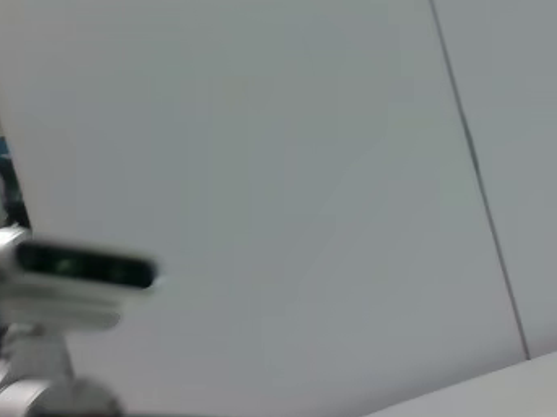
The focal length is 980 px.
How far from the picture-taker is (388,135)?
2.935ft

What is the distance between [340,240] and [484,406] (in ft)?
0.62

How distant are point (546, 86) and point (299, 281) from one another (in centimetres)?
30.0

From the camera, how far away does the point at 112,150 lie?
2.767ft

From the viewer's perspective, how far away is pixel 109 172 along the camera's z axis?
84.3cm

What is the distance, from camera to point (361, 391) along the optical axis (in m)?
0.90

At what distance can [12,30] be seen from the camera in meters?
0.82

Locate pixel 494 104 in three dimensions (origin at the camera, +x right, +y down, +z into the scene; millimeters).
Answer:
(202, -97, 915)

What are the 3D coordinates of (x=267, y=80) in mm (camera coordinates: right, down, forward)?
(-10, -114, 868)

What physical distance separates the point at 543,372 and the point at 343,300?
0.18m

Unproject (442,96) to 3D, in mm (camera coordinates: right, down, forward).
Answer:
(152, -104, 904)

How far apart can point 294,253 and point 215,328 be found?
0.10 metres

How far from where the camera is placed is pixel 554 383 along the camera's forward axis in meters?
0.82

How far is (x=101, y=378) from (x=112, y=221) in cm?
13.3

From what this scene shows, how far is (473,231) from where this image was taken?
0.92m

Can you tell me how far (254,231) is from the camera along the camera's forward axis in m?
0.87

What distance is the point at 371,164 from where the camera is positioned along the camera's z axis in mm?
892

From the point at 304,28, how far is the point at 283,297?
242 mm
